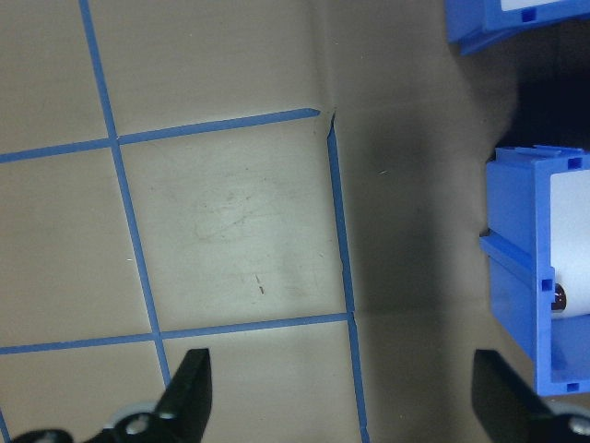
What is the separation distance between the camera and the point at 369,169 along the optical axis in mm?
442

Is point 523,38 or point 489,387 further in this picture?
point 523,38

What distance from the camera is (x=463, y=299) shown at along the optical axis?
0.47 meters

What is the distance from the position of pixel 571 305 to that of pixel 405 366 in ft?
0.62

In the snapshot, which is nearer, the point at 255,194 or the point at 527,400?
the point at 527,400

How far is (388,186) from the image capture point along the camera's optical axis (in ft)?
1.46

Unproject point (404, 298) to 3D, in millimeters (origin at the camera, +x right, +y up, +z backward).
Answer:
(116, -84, -471)

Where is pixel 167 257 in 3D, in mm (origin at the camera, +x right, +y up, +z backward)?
(-147, -40, -478)

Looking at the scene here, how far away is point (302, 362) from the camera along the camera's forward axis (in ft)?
1.63

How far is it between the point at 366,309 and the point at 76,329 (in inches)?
13.46

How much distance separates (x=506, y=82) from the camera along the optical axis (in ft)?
1.36

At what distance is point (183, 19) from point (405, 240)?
31.8 cm

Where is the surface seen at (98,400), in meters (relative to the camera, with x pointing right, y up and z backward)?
(-0.247, -0.219, -0.524)

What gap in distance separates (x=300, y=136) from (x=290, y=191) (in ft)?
0.19

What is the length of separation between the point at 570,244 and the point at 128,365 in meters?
0.51

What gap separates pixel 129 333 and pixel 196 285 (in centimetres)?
10.4

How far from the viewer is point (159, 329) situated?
498 mm

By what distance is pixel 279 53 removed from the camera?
1.386 feet

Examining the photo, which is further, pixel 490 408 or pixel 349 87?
pixel 349 87

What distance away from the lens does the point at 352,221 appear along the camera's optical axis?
45.6 cm

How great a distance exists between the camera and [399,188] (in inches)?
17.51
